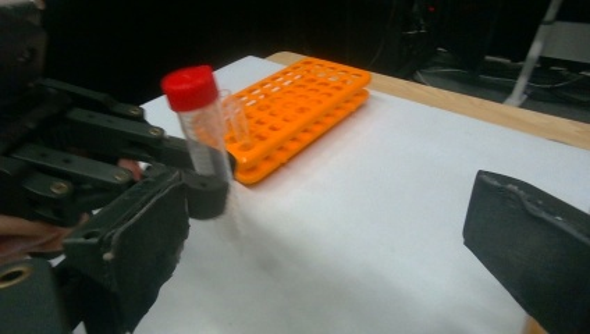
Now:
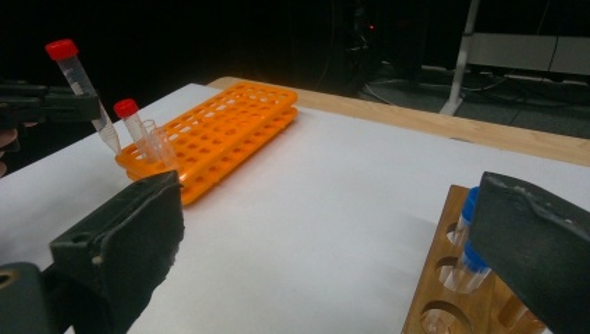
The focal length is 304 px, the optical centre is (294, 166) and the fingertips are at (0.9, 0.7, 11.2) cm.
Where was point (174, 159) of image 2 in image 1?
[245, 133]
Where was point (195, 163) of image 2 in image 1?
[264, 141]
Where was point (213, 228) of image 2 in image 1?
[278, 213]
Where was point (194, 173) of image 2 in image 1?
[262, 151]
